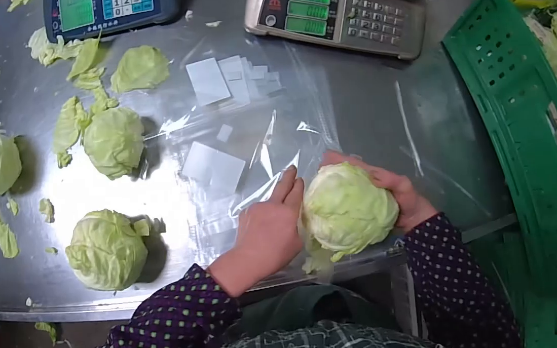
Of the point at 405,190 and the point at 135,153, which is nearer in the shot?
the point at 405,190

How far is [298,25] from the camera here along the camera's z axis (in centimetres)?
51.8

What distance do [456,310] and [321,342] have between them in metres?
0.21

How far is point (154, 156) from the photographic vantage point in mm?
494

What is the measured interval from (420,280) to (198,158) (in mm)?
380

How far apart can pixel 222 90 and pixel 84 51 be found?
13.30 inches

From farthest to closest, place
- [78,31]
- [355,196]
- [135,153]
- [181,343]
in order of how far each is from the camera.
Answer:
1. [78,31]
2. [135,153]
3. [355,196]
4. [181,343]

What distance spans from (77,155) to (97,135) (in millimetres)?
158

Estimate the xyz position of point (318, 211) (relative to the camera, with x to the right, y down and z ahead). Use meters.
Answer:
(0.045, 0.042, 0.344)

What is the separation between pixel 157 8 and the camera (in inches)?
20.15

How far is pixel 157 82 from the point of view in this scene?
1.716 feet

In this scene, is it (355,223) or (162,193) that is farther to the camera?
(162,193)

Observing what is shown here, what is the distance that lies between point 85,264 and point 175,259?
0.18 meters

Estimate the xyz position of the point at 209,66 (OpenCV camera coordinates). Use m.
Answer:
(-0.124, -0.193, 0.528)

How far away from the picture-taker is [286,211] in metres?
0.35

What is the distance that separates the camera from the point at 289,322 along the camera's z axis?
1.141ft

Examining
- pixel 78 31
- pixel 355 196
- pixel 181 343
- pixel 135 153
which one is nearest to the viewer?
pixel 181 343

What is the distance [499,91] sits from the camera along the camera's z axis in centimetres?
46.9

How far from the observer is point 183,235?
52.1 cm

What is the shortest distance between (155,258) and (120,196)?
13.1cm

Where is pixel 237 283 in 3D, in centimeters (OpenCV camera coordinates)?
(-4.2, 11.2, 30.4)

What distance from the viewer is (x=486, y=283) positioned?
1.031 ft

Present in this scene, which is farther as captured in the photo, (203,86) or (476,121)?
(476,121)
